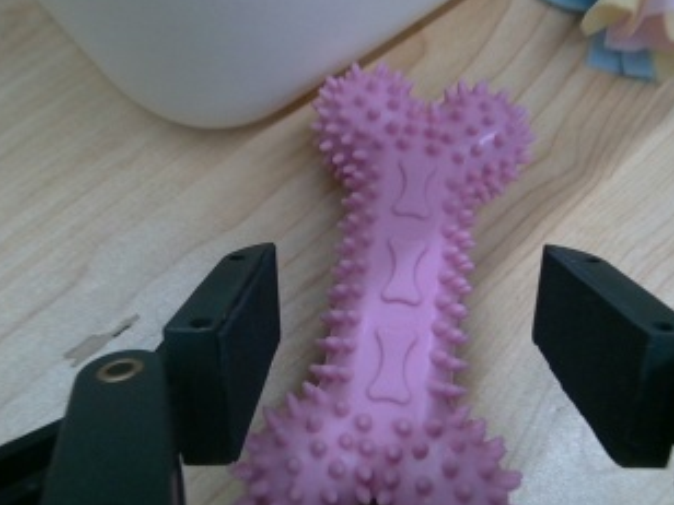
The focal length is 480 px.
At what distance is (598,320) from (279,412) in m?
0.056

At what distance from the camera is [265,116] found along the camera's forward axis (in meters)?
0.141

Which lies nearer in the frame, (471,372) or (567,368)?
(567,368)

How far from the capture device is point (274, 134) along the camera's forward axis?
0.149m

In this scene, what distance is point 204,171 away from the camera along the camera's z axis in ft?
0.474

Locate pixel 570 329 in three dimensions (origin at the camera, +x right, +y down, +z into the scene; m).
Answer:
(0.042, 0.014, 0.083)

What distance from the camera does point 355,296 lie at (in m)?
0.091

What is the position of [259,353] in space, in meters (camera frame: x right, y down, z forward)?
(-0.013, 0.018, 0.084)

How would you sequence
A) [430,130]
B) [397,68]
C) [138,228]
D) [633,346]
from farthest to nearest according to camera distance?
1. [397,68]
2. [138,228]
3. [430,130]
4. [633,346]

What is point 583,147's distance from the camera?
148 millimetres

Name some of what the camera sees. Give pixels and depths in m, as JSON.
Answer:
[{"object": "counter", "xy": [31, 261], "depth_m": 0.134}]

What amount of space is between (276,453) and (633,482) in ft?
0.305

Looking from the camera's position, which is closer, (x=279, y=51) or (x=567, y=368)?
(x=567, y=368)

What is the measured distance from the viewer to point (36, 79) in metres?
0.155

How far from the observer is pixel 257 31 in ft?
0.366

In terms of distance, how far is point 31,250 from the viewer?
135mm

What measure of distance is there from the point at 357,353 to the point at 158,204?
0.084 meters

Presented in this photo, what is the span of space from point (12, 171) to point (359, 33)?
110 millimetres
